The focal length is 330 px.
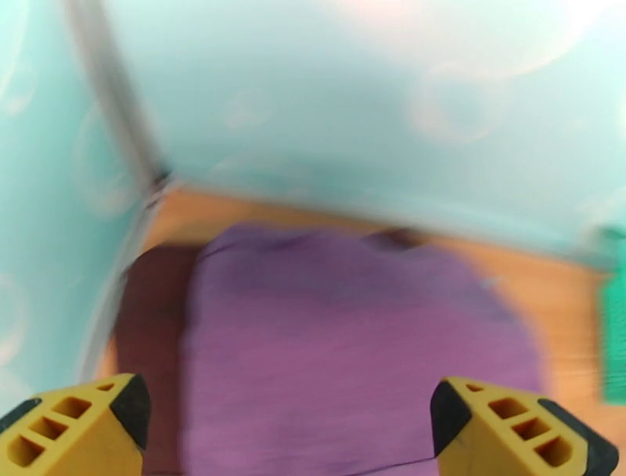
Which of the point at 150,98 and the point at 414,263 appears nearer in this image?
the point at 414,263

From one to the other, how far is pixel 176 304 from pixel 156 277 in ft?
0.13

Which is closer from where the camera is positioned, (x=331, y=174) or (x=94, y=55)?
(x=94, y=55)

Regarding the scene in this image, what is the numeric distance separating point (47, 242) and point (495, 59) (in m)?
0.50

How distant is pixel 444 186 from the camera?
1.271ft

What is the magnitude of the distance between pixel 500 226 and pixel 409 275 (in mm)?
241

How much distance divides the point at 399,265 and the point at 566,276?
1.052 ft

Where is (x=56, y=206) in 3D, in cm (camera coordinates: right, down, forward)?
(-26.7, -3.9, 29.5)

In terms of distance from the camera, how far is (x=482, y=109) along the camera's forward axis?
0.28 meters

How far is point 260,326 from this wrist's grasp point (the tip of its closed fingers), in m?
0.15

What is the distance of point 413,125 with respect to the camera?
0.32 m

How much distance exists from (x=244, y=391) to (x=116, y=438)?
16.5 centimetres

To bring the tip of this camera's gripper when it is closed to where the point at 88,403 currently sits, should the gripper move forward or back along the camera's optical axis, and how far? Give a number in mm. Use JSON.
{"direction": "back", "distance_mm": 23}

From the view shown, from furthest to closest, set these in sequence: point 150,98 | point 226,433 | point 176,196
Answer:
point 176,196, point 150,98, point 226,433

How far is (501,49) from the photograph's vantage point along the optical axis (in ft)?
0.70

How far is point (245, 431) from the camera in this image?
211mm

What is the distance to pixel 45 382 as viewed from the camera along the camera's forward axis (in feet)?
0.92

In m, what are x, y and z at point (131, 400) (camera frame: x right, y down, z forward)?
(-0.048, 0.047, 0.080)

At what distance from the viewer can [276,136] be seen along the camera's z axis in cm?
38.5

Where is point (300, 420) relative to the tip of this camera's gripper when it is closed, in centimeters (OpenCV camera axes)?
(0.3, 8.3, 12.4)

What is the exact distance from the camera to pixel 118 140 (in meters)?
0.38

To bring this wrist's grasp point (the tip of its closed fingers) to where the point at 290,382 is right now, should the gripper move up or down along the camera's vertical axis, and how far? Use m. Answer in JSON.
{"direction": "down", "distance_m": 0.054}

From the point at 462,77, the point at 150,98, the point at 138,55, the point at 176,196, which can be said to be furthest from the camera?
the point at 176,196

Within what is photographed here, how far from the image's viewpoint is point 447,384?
0.08 metres

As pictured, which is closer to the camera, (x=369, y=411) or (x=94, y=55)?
(x=369, y=411)

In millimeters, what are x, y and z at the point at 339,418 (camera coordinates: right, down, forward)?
(34, 131, 215)

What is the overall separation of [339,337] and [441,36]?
0.27 meters
